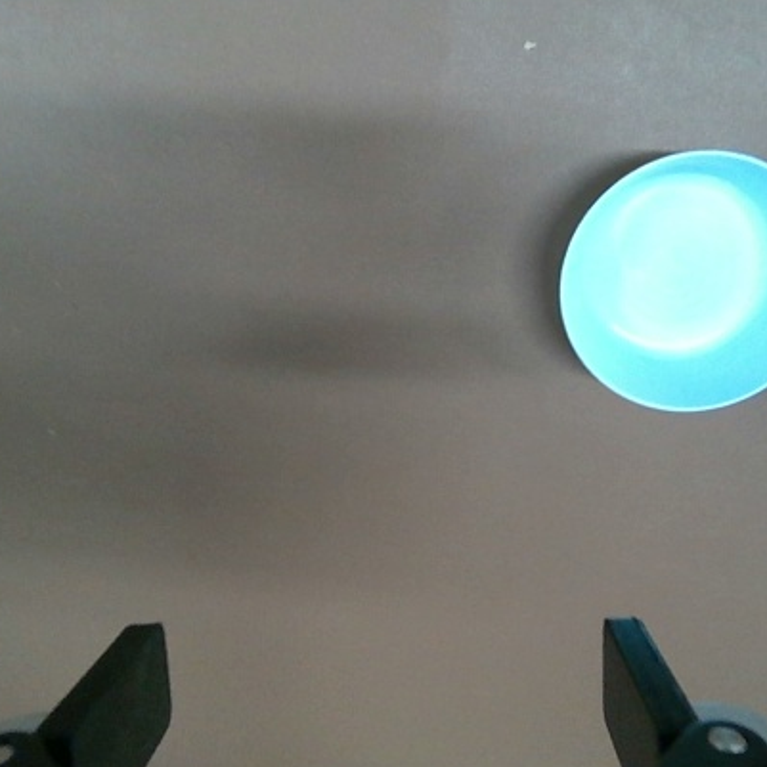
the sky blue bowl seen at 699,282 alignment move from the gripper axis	6 inches to the right; 3 inches up
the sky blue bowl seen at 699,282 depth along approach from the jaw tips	8 inches
